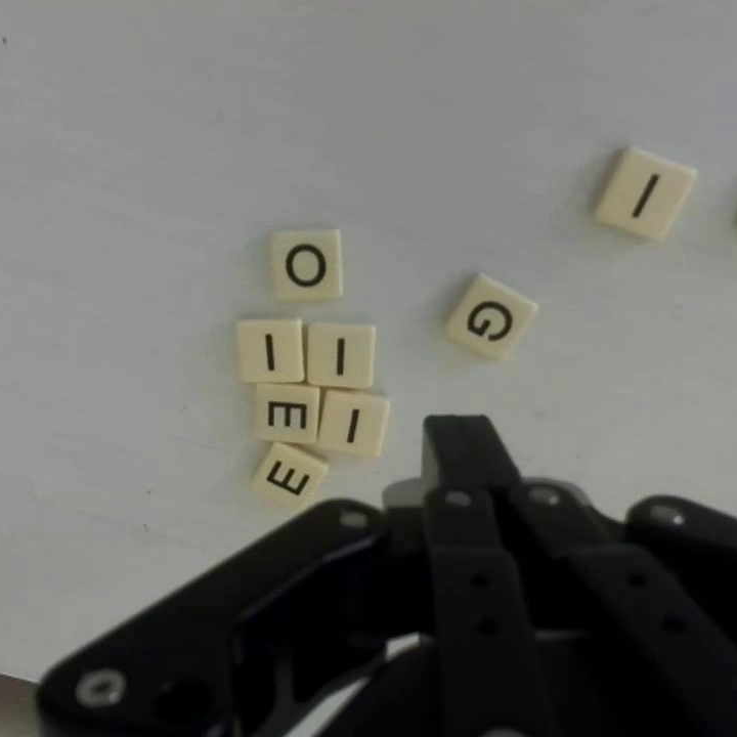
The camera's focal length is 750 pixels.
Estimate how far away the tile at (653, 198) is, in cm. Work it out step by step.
True size ≈ 1.9 cm
Edges: (609, 180), (680, 209)
Size in the image = √((680 − 609)² + (209 − 180)²) = 77 px
Depth = focal length × true size / size in the image = 750 × 1.9 / 77 = 18.5 cm
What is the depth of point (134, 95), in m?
0.188
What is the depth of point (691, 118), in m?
0.180
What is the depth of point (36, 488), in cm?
23.9
